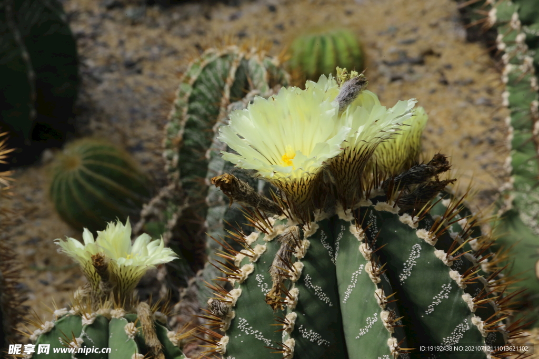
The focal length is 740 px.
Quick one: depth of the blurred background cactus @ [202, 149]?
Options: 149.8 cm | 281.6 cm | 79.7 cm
79.7 cm
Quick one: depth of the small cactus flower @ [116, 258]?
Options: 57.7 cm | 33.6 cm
57.7 cm
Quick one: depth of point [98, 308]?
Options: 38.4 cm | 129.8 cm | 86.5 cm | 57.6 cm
57.6 cm
